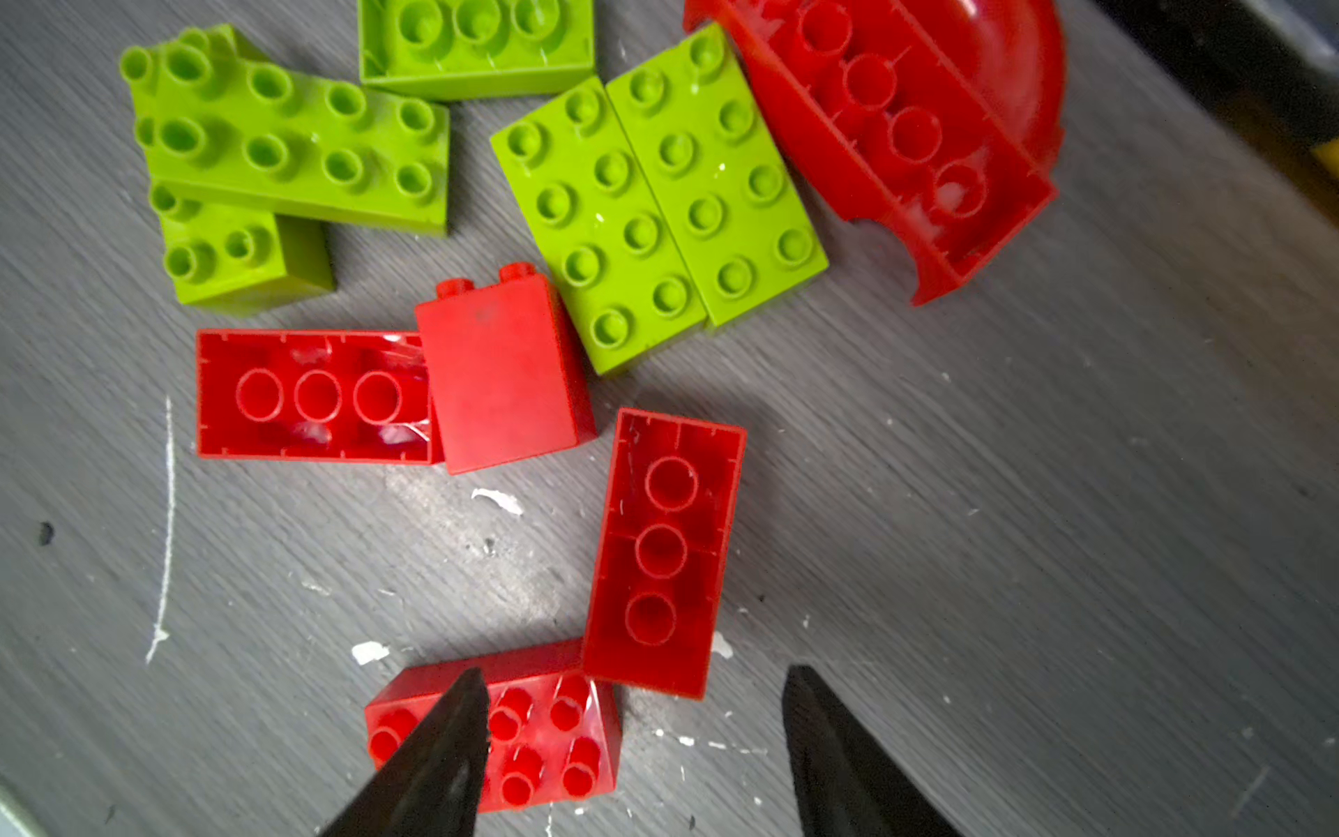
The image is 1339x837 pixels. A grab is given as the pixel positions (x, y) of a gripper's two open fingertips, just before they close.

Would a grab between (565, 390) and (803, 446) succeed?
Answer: No

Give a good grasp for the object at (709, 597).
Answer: [[569, 517], [759, 554]]

